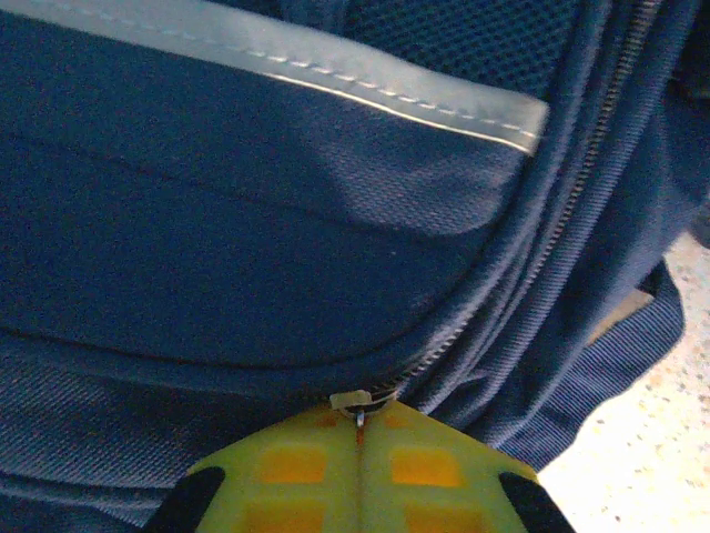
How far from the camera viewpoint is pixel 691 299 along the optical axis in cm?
15.9

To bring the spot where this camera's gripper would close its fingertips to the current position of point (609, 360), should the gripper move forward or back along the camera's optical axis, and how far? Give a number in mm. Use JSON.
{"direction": "forward", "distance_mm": 54}

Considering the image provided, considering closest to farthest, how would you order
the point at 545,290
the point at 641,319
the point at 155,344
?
the point at 155,344 < the point at 545,290 < the point at 641,319

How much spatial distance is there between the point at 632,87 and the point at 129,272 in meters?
0.101

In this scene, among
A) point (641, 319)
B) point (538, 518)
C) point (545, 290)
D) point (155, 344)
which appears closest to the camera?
point (538, 518)

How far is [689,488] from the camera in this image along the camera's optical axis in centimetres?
15.6

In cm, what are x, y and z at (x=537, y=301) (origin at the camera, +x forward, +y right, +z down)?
(9.8, 4.2, 0.8)

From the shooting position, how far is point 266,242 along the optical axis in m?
0.077

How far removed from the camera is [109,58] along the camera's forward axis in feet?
0.229

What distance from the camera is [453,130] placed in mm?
73

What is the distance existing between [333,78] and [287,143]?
13 millimetres

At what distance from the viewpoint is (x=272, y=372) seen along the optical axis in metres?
0.075

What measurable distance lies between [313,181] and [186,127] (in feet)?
0.074

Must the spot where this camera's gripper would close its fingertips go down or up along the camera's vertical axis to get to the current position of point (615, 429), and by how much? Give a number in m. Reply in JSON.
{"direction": "down", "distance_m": 0.026}

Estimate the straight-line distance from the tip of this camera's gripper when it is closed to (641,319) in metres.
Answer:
0.108

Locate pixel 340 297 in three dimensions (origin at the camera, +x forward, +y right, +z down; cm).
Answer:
(7.7, -0.3, 0.6)

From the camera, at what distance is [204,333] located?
0.245 ft

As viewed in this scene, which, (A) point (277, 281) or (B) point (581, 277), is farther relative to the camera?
(B) point (581, 277)

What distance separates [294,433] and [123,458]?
0.103 feet

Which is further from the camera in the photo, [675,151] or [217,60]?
[675,151]

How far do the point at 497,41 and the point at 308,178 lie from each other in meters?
0.039

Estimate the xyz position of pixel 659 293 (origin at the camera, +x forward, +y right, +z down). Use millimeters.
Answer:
(142, 101, 9)

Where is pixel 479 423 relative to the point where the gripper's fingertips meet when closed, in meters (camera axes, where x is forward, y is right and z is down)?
(0.013, 0.030, 0.005)

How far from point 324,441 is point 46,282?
0.053 meters

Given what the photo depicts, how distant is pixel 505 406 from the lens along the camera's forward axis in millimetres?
107

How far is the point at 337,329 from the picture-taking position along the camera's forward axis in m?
0.076
